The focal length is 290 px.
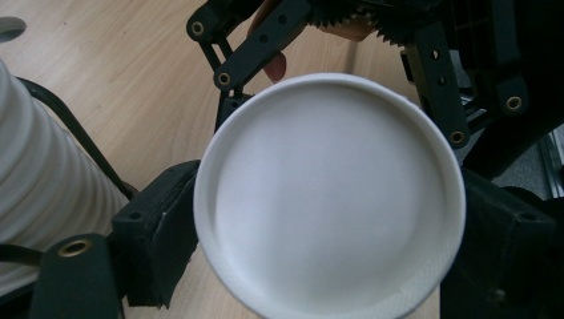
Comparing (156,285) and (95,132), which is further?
(95,132)

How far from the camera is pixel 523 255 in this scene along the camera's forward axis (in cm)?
6.1

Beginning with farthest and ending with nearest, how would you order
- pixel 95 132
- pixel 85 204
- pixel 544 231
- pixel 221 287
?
pixel 95 132
pixel 221 287
pixel 85 204
pixel 544 231

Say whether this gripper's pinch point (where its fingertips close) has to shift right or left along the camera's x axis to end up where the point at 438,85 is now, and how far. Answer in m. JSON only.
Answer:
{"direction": "right", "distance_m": 0.049}

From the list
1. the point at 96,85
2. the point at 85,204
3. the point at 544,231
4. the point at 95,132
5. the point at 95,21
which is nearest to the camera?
the point at 544,231

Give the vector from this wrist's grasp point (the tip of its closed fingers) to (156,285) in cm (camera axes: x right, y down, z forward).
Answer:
(-4.0, 2.3, -4.5)

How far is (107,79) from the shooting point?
308 millimetres

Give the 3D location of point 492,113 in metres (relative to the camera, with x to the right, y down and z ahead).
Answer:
(0.081, -0.018, 0.111)

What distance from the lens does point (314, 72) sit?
0.343 metres

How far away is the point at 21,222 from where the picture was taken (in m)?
0.115

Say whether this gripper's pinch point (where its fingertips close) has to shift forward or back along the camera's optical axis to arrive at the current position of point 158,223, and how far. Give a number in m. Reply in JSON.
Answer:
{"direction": "back", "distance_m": 0.044}

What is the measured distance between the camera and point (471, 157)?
1.436ft

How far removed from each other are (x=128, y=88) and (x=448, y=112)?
11.98 inches

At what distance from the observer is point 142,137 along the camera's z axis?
0.275m

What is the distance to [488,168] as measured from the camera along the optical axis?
42.8cm

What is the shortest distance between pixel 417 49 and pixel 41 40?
15.97 inches

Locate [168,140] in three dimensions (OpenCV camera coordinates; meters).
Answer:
(-0.110, -0.019, 0.277)

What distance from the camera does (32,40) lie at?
32.7 centimetres

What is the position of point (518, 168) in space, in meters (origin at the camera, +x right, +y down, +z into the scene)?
(0.794, 0.028, 0.964)

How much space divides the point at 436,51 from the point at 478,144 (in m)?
0.392

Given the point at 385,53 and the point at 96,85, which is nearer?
the point at 96,85

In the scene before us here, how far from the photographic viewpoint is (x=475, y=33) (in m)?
0.103

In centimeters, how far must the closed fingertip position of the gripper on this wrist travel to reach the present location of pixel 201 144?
18.8

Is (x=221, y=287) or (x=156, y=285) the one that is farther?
(x=221, y=287)

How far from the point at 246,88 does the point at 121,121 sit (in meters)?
0.131

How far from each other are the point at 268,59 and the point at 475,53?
78 millimetres

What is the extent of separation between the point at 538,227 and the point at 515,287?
0.015 metres
